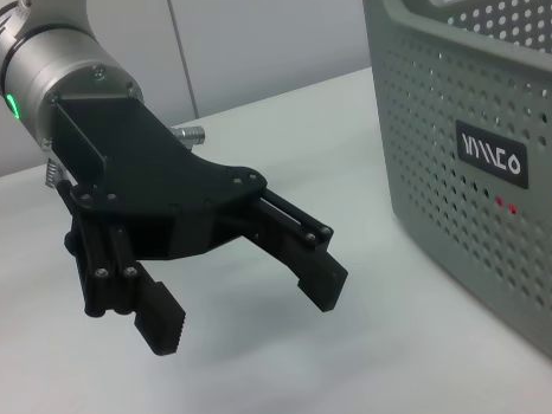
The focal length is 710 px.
Input: How far off is the point at x=30, y=55 from whoever took this picture?
(A) 37.8 centimetres
(B) 64.7 centimetres
Output: A
Input: depth from camera for the point at x=500, y=50
(A) 236.5 centimetres
(B) 120.3 centimetres
(C) 31.1 centimetres
(D) 61.2 centimetres
Output: C
Input: Let me know the depth of the point at x=429, y=336.
(A) 343.6 centimetres
(B) 167.4 centimetres
(C) 81.6 centimetres
(D) 39.8 centimetres
Output: D
Input: Say which is nearer to the lens: the point at x=354, y=218 or the point at x=391, y=82.
(A) the point at x=391, y=82
(B) the point at x=354, y=218
Output: A
Input: What distance is there between the point at x=429, y=336 and the point at x=526, y=240?
(A) 8.3 centimetres
(B) 5.3 centimetres
Output: A
Input: The point at x=30, y=55 and the point at x=508, y=266: distance?
(A) 26.9 centimetres
(B) 39.1 centimetres
Output: A
Input: distance camera the point at x=508, y=266
(A) 55.0 centimetres
(B) 36.4 centimetres
(C) 83.0 centimetres
Output: B
